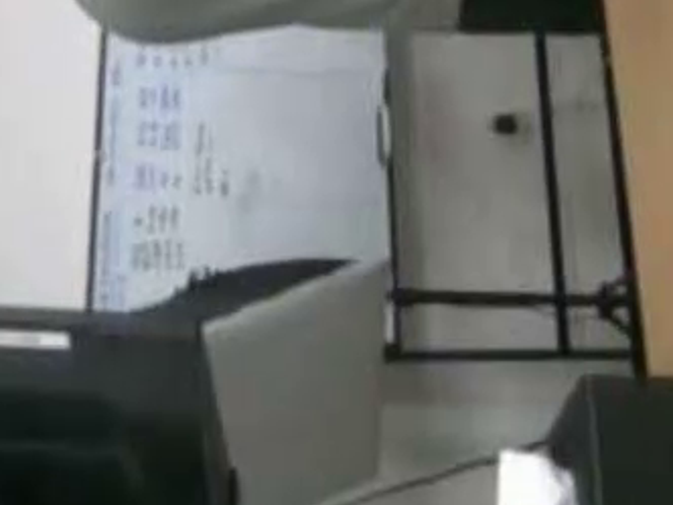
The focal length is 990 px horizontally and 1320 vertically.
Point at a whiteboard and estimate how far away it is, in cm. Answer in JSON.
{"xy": [244, 149], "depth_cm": 323.1}
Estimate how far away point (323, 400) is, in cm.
207.1
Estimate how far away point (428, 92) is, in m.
3.58
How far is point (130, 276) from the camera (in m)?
3.11
